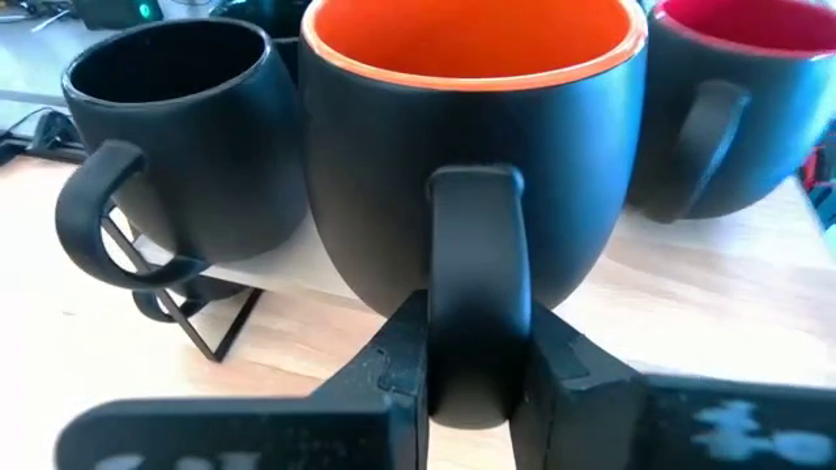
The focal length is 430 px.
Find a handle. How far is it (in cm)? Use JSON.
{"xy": [480, 282], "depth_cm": 7.7}
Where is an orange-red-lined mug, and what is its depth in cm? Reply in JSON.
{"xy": [472, 95], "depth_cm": 8.6}
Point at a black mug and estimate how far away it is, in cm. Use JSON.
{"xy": [227, 180], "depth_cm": 19.2}
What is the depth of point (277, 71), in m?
0.20
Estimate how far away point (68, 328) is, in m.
0.40
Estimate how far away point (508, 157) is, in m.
0.09
